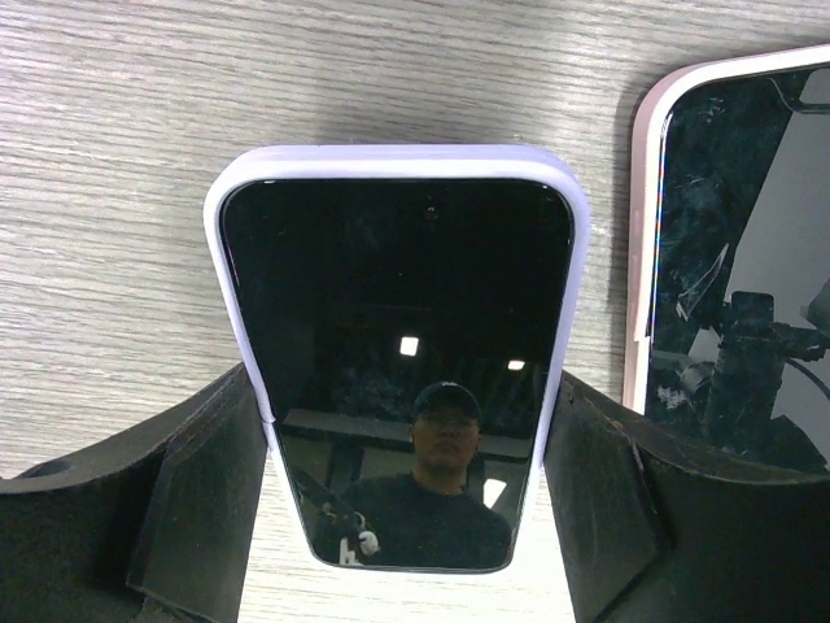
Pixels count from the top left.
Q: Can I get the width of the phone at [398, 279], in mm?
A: 77 mm
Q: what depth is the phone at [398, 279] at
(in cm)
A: 10.9 cm
